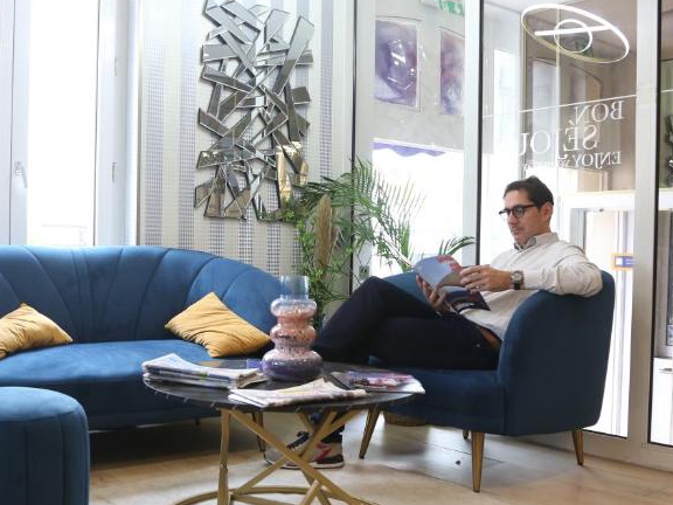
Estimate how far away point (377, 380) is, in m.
2.416
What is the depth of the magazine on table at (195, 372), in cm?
237.9
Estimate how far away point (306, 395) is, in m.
2.176
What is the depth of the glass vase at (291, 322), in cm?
245.7
